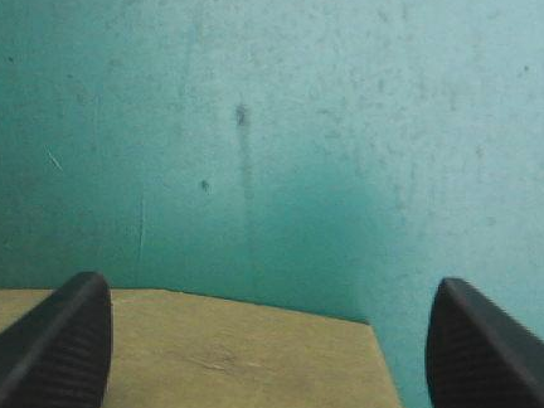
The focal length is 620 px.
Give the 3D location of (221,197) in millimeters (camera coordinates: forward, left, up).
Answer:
(299, 25, 3)

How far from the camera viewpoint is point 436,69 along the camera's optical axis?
0.936 feet

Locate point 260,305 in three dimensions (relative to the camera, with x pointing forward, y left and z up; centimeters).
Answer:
(30.1, 0.6, -4.8)

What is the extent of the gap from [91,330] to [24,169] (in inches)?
8.64

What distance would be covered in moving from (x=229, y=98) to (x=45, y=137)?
0.305 feet

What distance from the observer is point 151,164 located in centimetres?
30.0

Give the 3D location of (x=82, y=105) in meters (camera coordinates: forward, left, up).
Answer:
(0.301, 0.093, 0.048)

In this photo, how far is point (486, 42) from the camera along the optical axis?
28.3 cm

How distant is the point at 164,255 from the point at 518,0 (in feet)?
0.665

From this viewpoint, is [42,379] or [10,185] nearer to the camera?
[42,379]

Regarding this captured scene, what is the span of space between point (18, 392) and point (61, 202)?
0.235 meters

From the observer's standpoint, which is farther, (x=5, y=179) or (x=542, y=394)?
(x=5, y=179)

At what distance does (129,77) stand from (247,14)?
65 mm

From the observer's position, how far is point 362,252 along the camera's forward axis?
0.295 m

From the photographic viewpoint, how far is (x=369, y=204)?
0.293 m

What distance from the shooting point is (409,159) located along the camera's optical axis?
0.951 ft

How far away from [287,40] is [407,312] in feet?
0.457

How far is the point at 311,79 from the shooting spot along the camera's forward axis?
0.290m

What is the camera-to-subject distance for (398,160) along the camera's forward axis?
0.290 m

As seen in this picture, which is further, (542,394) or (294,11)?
(294,11)

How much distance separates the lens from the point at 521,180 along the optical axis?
0.939 ft
